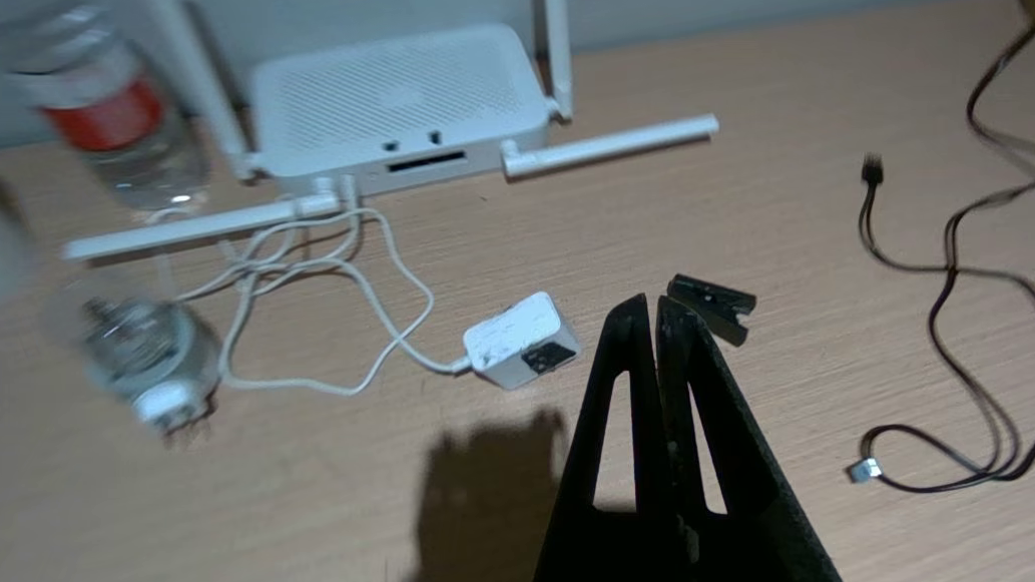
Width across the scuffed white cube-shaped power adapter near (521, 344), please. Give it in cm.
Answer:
6.0cm
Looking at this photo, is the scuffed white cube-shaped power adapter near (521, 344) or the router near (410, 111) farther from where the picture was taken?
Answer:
The router
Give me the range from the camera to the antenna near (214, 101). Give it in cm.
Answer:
42.1cm
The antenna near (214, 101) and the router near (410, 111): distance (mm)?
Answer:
131mm
